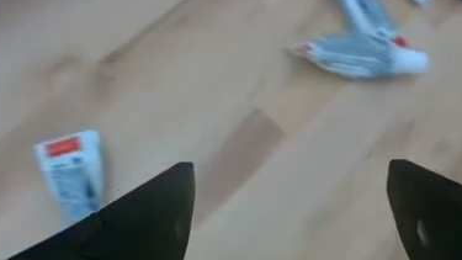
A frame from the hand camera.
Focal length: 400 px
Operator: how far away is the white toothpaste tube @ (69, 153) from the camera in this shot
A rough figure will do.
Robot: 25cm
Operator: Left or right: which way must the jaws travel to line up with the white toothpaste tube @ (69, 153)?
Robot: left
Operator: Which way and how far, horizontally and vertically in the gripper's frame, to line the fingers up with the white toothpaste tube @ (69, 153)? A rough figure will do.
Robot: 13cm to the left, then 6cm down
